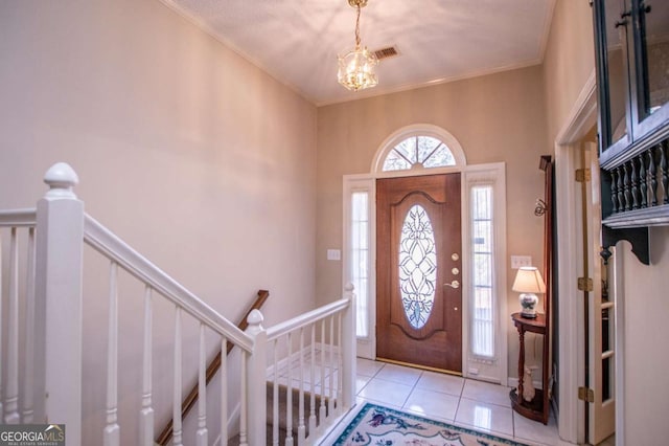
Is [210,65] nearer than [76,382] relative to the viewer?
No

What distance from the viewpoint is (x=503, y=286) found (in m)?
3.09

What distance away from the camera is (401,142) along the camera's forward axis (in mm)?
3674

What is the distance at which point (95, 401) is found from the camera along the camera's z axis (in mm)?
1839

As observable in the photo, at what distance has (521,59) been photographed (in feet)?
9.92

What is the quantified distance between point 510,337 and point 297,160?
2944 millimetres

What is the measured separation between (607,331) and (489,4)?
8.32 feet

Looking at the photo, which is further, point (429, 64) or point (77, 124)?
point (429, 64)

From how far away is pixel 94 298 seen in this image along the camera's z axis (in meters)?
1.86

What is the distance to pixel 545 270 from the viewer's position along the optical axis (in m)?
2.52

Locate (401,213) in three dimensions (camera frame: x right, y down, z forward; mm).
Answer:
(771, -114, 3600)

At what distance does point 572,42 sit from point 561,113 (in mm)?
499

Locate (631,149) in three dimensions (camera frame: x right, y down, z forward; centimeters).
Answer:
(79, -20, 84)

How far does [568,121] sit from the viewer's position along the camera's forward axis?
197cm

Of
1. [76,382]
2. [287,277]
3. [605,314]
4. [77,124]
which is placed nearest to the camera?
[76,382]

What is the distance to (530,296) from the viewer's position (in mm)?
2713

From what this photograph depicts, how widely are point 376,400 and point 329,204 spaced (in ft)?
7.34

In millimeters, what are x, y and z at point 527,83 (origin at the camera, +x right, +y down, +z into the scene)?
(1892, -1369, 3088)

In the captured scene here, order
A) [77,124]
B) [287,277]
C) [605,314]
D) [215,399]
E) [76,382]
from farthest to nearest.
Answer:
1. [287,277]
2. [215,399]
3. [605,314]
4. [77,124]
5. [76,382]

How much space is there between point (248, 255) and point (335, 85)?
2.16 meters

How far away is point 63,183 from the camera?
894 millimetres

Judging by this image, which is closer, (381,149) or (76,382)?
(76,382)

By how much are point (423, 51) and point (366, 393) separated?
322cm
